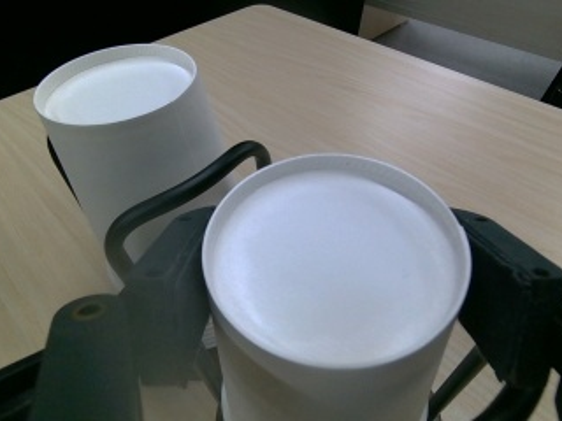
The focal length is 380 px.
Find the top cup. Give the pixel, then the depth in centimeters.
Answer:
[338, 264], 7.8 centimeters

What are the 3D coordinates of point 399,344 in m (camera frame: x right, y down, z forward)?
(0.021, 0.024, 0.066)

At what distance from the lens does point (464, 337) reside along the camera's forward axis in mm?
214

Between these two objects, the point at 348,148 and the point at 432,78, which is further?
the point at 432,78

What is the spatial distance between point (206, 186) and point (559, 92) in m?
1.002

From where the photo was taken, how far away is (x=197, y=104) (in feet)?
0.435

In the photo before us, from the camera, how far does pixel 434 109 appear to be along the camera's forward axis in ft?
1.219

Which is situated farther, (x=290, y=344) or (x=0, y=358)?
(x=0, y=358)

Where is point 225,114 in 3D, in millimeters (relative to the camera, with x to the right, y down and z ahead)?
(-55, -95, 383)

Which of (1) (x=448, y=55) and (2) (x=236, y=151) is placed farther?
(1) (x=448, y=55)

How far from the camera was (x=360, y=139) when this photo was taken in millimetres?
344

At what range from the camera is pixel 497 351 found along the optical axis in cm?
7.4

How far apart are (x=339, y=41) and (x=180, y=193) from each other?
17.10 inches

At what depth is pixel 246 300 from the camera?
74 millimetres

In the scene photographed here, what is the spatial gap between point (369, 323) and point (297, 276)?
0.017m

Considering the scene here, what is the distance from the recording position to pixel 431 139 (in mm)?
339

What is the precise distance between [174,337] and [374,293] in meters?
0.039

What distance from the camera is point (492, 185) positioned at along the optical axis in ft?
0.972
